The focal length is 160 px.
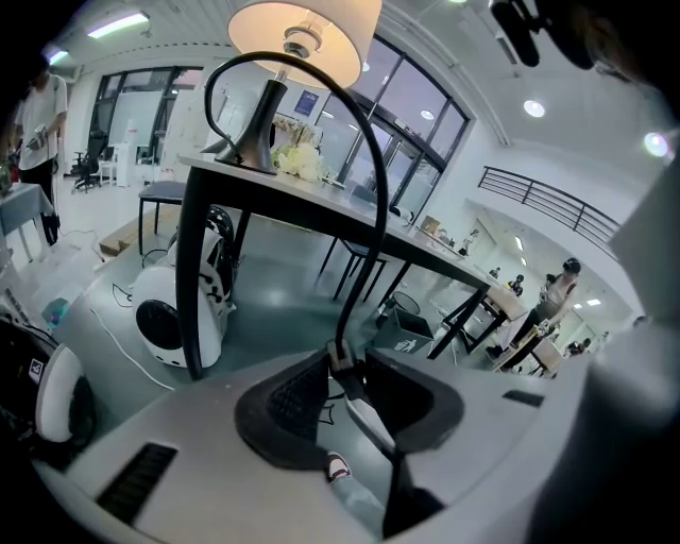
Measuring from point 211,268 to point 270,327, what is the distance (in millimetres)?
450

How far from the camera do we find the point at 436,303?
2.033 metres

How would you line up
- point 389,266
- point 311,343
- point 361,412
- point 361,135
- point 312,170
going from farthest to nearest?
1. point 361,135
2. point 389,266
3. point 311,343
4. point 312,170
5. point 361,412

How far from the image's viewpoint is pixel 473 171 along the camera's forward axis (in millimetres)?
3506

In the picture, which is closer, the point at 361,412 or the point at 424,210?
the point at 361,412

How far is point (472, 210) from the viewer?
4.244 metres

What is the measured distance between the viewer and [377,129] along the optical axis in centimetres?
278.6

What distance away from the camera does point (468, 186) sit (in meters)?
3.737

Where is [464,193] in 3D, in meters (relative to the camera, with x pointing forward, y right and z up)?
(3.852, 3.588, 2.294)

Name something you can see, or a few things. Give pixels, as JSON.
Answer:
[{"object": "thin black cord", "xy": [366, 267]}]

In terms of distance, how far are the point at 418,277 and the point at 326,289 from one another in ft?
6.237

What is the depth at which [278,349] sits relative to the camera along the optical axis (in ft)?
2.364

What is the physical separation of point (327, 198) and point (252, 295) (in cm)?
91.4

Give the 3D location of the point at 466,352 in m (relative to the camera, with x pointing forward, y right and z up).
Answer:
(1.381, 1.329, -0.878)

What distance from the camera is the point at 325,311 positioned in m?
1.086

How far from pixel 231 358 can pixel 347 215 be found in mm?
764

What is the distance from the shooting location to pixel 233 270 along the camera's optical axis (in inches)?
28.69

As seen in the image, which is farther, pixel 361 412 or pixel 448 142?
pixel 448 142
